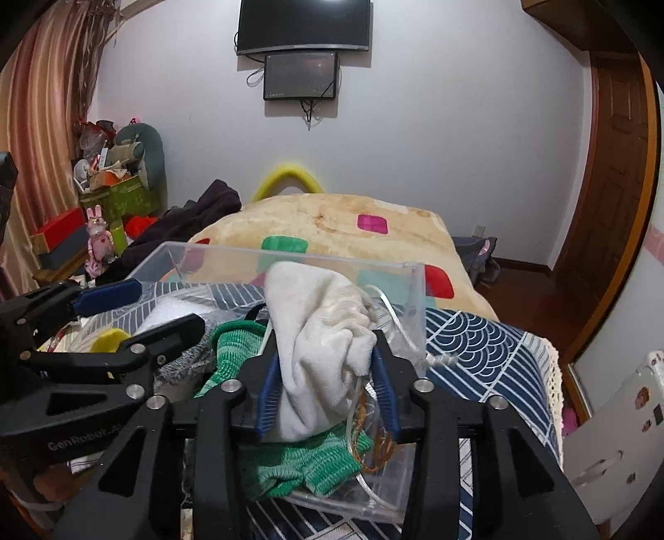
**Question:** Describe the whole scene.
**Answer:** A black gripper reaches into a bin of fabric items and holds a bunched-up white cloth. The bin rests on a navy and white patterned cover, with a cream blanket with coloured patches behind it. In the background are a pale wall with a dark screen, a striped curtain and a brown door.

**Question:** What is the depth value of the navy patterned cover @ (x=477, y=341)? (Unit: cm) A rough figure will do. Leave out the unit.
**Answer:** 21

**Question:** Between the white cloth @ (x=320, y=328) and the beige blanket @ (x=332, y=224), which is further from where the shot was taken?
**Answer:** beige blanket

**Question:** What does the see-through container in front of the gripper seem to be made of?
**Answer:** It seems to be made of clear plastic.

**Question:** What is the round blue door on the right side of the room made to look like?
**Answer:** The door is brown, not blue.

